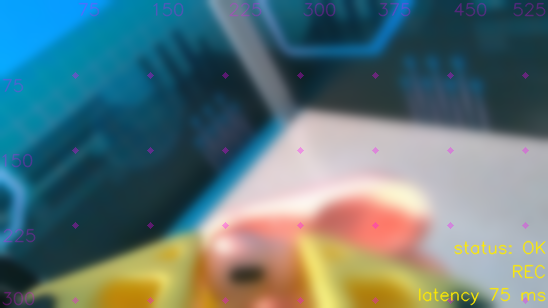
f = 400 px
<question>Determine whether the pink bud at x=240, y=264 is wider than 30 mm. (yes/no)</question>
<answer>No.</answer>
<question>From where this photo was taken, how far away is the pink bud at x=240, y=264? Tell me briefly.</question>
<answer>It's 82 mm away.</answer>
